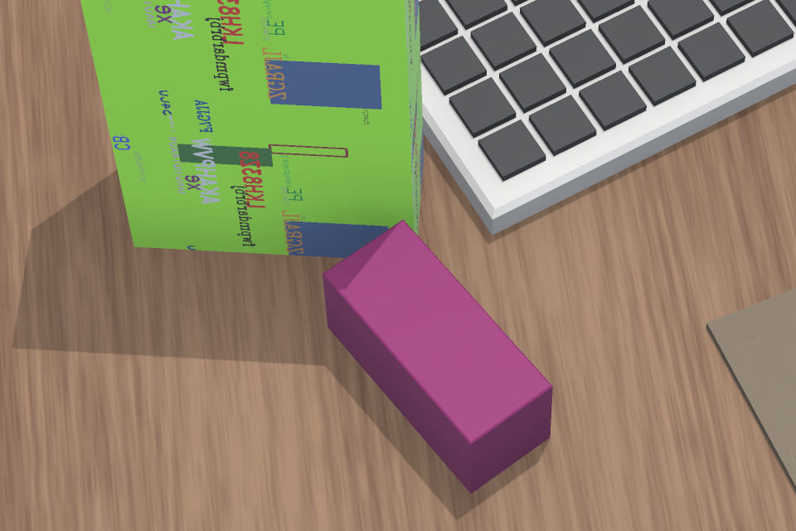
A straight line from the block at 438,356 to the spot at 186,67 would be 11.7 cm long.
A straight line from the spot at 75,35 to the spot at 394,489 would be 20.2 cm long.
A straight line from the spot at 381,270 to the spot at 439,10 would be 11.3 cm long.
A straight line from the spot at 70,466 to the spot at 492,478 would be 13.1 cm long.
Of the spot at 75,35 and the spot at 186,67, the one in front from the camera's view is the spot at 186,67.
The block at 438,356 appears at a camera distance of 82.4 cm.
